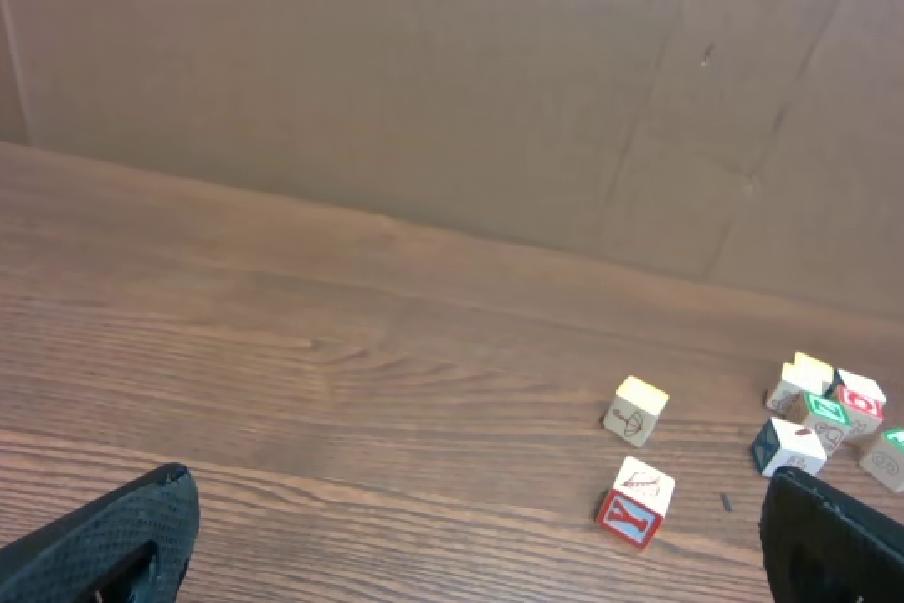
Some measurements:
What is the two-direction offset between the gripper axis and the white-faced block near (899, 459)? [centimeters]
Shift 29.4 centimeters to the right and 18.8 centimeters down.
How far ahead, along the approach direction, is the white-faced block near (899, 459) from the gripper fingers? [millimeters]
It's 215 millimeters.
